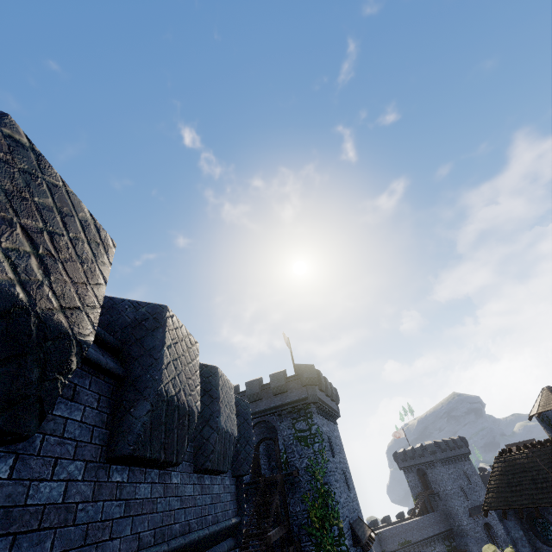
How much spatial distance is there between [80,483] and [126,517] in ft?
2.88

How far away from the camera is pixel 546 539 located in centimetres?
2005

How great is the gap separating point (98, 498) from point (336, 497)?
23404 millimetres

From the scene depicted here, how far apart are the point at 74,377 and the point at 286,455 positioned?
24.1 metres

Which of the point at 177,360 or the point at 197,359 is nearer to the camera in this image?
the point at 177,360

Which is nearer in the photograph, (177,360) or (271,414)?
(177,360)

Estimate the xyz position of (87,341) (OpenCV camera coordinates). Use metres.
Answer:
(-1.49, 0.52, 2.19)

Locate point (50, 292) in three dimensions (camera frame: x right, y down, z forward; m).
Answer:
(-1.57, 0.12, 1.92)

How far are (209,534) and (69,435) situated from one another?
12.7ft

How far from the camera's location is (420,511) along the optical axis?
170 feet

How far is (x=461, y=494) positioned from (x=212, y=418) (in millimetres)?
69405

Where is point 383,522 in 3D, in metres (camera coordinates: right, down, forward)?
(19.72, 45.22, 50.69)

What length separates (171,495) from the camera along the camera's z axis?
3908mm

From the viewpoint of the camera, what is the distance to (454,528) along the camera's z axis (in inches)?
1945

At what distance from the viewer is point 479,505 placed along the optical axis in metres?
51.2

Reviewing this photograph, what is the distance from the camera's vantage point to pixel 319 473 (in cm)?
2097

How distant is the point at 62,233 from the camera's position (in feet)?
7.09

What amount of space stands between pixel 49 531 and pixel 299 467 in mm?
23826

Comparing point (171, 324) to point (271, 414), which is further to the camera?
point (271, 414)

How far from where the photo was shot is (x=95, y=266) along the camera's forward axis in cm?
248

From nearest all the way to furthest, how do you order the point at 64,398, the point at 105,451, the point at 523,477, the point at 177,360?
the point at 64,398, the point at 105,451, the point at 177,360, the point at 523,477

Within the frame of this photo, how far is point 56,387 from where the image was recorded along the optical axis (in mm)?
1968

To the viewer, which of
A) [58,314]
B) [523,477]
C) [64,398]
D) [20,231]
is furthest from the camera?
[523,477]
